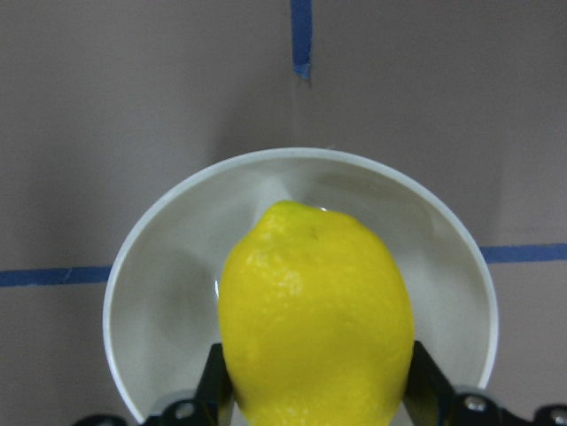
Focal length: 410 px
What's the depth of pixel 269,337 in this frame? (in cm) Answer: 12.1
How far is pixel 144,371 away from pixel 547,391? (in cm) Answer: 22.8
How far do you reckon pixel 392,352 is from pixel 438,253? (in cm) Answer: 6.9
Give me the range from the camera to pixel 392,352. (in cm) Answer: 12.5
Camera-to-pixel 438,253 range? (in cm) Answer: 18.0
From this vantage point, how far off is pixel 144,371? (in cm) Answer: 17.4
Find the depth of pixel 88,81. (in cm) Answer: 20.2
